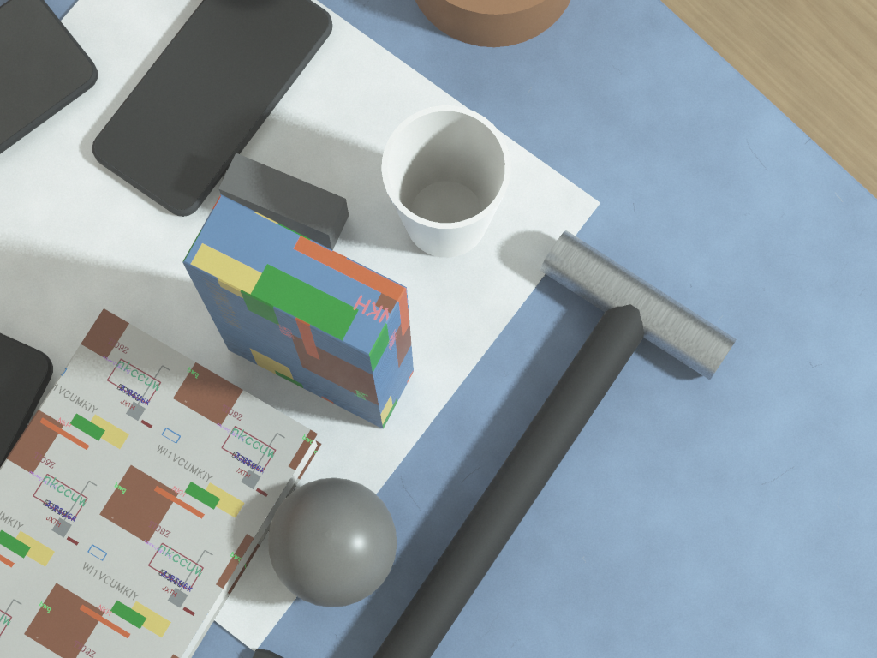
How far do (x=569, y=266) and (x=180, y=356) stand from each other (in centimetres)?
21.4

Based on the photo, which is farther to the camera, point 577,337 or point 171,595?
point 577,337

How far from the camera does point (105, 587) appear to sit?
3.153 ft

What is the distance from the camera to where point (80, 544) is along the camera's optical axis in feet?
3.170

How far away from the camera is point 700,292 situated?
1031mm

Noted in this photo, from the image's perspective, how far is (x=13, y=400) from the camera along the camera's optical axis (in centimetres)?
100.9

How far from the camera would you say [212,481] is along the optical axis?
973mm

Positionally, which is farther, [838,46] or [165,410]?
[838,46]

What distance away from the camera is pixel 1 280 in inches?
40.65

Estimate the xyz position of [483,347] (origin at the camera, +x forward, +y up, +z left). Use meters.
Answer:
(1.023, -0.010, -0.025)

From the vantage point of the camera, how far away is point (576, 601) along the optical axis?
39.09 inches

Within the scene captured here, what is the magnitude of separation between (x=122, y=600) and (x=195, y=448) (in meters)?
0.087

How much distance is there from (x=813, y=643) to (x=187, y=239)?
1.329ft

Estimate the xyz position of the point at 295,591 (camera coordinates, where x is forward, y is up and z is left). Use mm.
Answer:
(950, -134, 73)

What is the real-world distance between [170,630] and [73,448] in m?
0.109

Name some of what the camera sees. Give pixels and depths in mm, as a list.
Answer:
- block (286, 200): 1009 mm
- ball (332, 542): 932 mm

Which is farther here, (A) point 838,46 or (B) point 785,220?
(A) point 838,46

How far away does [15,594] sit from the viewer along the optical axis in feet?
3.151
